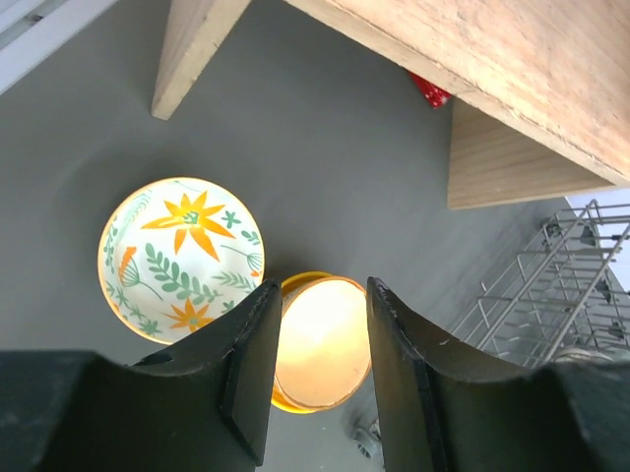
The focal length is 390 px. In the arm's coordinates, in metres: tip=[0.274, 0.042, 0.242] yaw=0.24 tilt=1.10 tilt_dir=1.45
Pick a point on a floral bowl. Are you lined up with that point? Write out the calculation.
Floral bowl: at (182, 253)
Going straight down, the gripper lands at: (186, 283)
Offset right in the picture: about -0.004 m
Offset up in the picture: about 0.025 m
Picture right, in the arm's axes = (cos(yaw), sin(yaw)) = (cos(0.24), sin(0.24)) = (0.971, 0.238)
Picture up, in the arm's axes = (-sin(yaw), cos(yaw)) = (-0.238, 0.971)
Move = offset right * picture right + offset up * picture up = -0.004 * (0.971, 0.238) + 0.025 * (-0.238, 0.971) = (-0.010, 0.023) m
Target = tip + move = (0.274, 0.042) + (-0.010, 0.023) = (0.264, 0.065) m
Length of the move = sqrt((-0.010)^2 + 0.023^2) = 0.025 m
Lined up (within 0.02 m)? 0.025 >= 0.02, so no
